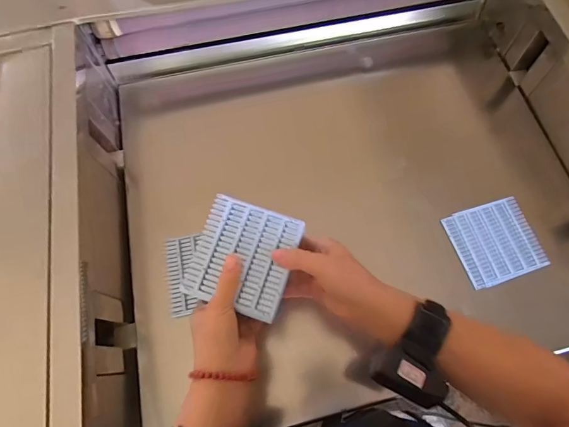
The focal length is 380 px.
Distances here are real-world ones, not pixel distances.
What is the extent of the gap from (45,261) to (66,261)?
2.2cm

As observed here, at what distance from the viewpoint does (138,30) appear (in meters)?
0.63

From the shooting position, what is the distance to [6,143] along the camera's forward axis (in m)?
0.50

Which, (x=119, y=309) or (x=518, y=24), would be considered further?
(x=518, y=24)

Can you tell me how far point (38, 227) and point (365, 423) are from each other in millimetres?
443

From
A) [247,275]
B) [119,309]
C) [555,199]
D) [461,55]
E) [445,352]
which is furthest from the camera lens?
[461,55]

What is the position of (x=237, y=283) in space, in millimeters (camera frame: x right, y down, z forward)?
(-49, 74, 398)

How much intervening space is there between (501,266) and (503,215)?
0.08 metres

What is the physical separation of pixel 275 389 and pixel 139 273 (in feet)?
1.57

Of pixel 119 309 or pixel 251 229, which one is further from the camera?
pixel 119 309

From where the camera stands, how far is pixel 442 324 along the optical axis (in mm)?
358

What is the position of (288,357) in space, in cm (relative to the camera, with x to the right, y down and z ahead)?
(1.2, 34.6, 90.7)

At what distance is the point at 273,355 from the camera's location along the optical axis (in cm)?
90.6

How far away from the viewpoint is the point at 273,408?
0.60m

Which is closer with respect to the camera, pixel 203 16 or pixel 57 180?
pixel 57 180

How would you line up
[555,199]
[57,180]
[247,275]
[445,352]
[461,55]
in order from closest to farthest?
1. [445,352]
2. [247,275]
3. [57,180]
4. [555,199]
5. [461,55]

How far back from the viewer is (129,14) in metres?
0.61

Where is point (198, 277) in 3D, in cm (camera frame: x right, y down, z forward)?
(-9.1, 6.8, 40.7)

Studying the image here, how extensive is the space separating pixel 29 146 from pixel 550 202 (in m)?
0.78

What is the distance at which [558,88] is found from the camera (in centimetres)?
55.0

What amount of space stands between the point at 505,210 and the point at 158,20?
630mm

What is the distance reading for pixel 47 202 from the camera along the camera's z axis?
18.28 inches

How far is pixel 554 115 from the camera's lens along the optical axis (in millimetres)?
570
